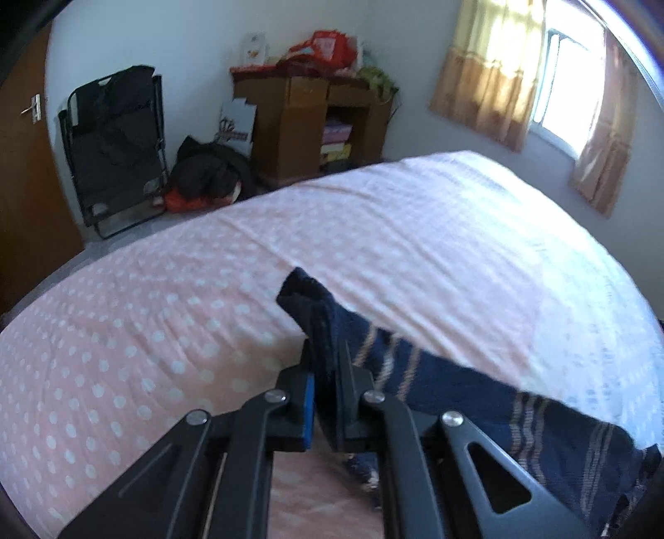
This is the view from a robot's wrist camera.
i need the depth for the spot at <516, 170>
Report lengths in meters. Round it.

1.23 m.

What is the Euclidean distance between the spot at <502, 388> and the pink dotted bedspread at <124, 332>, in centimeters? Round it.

Roughly 26 cm in a straight line.

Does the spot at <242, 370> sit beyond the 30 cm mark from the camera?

No

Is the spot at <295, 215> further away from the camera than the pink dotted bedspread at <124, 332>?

Yes

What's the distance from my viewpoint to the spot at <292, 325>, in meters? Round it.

Around 0.15 m.

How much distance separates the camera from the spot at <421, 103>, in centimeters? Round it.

The depth is 145 cm.

